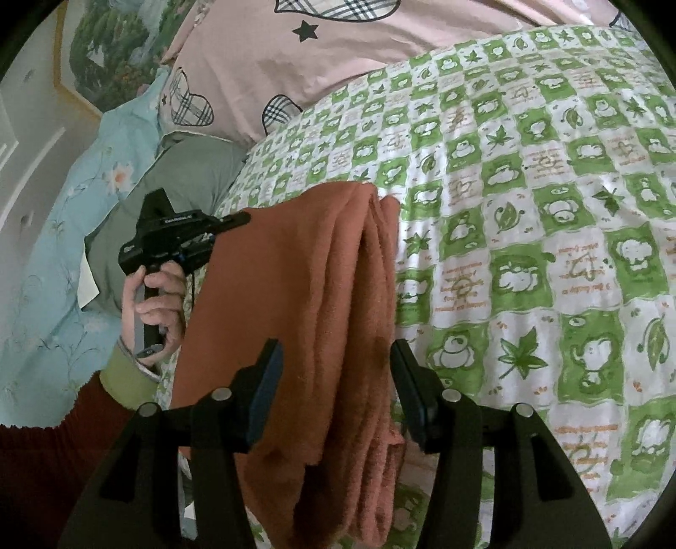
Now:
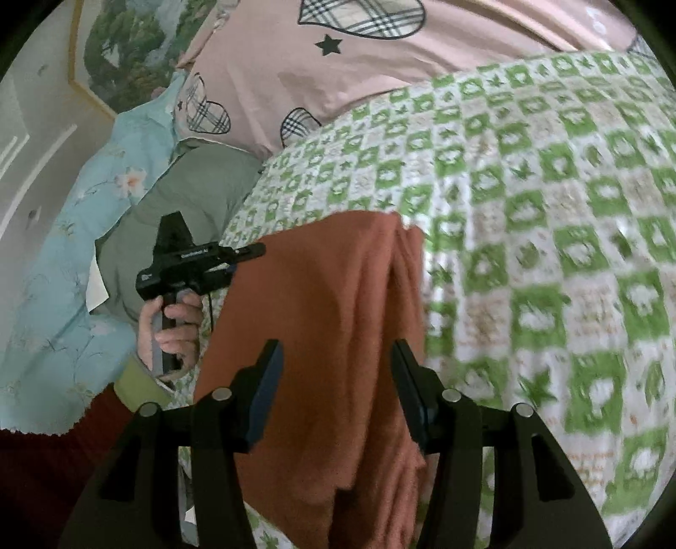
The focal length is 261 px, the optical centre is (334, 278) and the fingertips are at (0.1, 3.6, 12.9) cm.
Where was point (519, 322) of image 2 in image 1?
[499, 282]
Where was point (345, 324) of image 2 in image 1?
[315, 289]
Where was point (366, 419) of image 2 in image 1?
[334, 388]
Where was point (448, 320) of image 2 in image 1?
[424, 287]
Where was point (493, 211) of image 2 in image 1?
[469, 176]
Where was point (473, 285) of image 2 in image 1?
[450, 250]
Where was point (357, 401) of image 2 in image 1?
[326, 369]
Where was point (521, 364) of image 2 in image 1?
[504, 327]
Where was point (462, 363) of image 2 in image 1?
[439, 330]
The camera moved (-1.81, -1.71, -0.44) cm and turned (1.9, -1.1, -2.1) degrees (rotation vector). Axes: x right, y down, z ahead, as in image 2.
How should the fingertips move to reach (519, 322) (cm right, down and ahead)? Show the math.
In image 1: (499, 282)
Lens distortion: too large to triangulate
Depth by eye ≈ 13.4 cm
Right of the camera ≈ 11.7 cm
Down from the camera ≈ 2.7 cm
From the fingertips = (right, down, depth) − fingertips = (11.7, 2.7, 13.4) − (0.1, 3.6, 12.9) = (11.6, -0.9, 0.5) cm
Between the fingers? no
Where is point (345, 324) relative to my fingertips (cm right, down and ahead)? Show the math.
In image 1: (315, 289)
Lens distortion: small
Without the rotation = (315, 289) rotated by (-1.9, 1.1, 2.1) degrees = (319, 297)
Shift in y = 297 − 324 = -27 px
Pixels from centre = 297 − 278 = 19 px
Depth = (focal length × move down − pixels from centre × move ahead) ÷ shift = (261 × (-1.71) − 19 × (-0.44)) ÷ (-27) = (-446.31 − (-8.36)) ÷ (-27) = -437.95 ÷ (-27) = 16.2 cm
Right of the camera = (x − centre x) × depth ÷ focal length = (345 − 334) × 16.2 ÷ 261 = 0.7 cm
Down from the camera = (y − centre y) × depth ÷ focal length = (324 − 278) × 16.2 ÷ 261 = 2.9 cm
From the fingertips = (right, down, depth) − fingertips = (0.7, 2.9, 16.2) − (0.1, 3.6, 12.9) = (0.6, -0.7, 3.3) cm
Between the fingers? no
